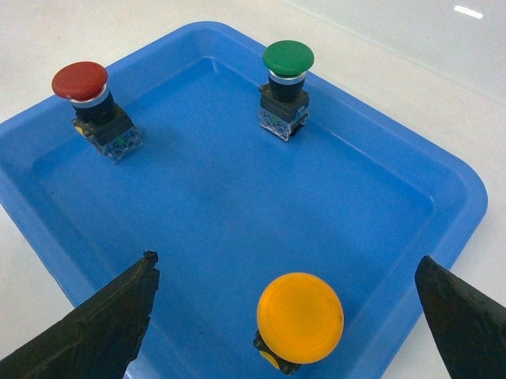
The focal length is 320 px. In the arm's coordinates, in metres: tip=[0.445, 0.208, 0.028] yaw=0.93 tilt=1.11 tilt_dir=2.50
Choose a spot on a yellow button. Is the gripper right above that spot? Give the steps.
Yellow button: pixel (300, 318)
Spot straight below the gripper: (277, 304)
Offset right in the image ≈ 0.009 m
Offset up in the image ≈ -0.006 m
Image right, in the arm's axes = (cos(yaw), sin(yaw)) = (cos(0.93), sin(0.93)) = (0.598, 0.802)
Image up, in the arm's axes = (-sin(yaw), cos(yaw)) = (-0.802, 0.598)
Move = offset right · image right + offset up · image up = 0.009 · (0.598, 0.802) + (-0.006) · (-0.802, 0.598) = (0.010, 0.004) m
Target = tip + move = (0.445, 0.208) + (0.010, 0.004) = (0.455, 0.212) m
Length of the move = √(0.010² + 0.004²) = 0.011 m
Lined up (within 0.02 m)? 0.011 < 0.02, so yes
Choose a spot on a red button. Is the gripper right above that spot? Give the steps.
Red button: pixel (80, 81)
Spot straight below the gripper: (277, 304)
Offset right in the image ≈ -0.135 m
Offset up in the image ≈ 0.148 m
Image right, in the arm's axes = (cos(yaw), sin(yaw)) = (cos(0.93), sin(0.93)) = (0.598, 0.802)
Image up, in the arm's axes = (-sin(yaw), cos(yaw)) = (-0.802, 0.598)
Move = offset right · image right + offset up · image up = -0.135 · (0.598, 0.802) + 0.148 · (-0.802, 0.598) = (-0.199, -0.020) m
Target = tip + move = (0.445, 0.208) + (-0.199, -0.020) = (0.246, 0.188) m
Length of the move = √((-0.199)² + (-0.020)²) = 0.200 m
Lined up (within 0.02 m)? 0.200 ≥ 0.02, so no
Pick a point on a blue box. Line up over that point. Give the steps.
Blue box: pixel (443, 169)
Spot straight below the gripper: (277, 304)
Offset right in the image ≈ 0.129 m
Offset up in the image ≈ 0.112 m
Image right, in the arm's axes = (cos(yaw), sin(yaw)) = (cos(0.93), sin(0.93)) = (0.598, 0.802)
Image up, in the arm's axes = (-sin(yaw), cos(yaw)) = (-0.802, 0.598)
Move = offset right · image right + offset up · image up = 0.129 · (0.598, 0.802) + 0.112 · (-0.802, 0.598) = (-0.013, 0.170) m
Target = tip + move = (0.445, 0.208) + (-0.013, 0.170) = (0.432, 0.378) m
Length of the move = √((-0.013)² + 0.170²) = 0.170 m
Already lined up (within 0.02 m)? 0.170 ≥ 0.02, so no
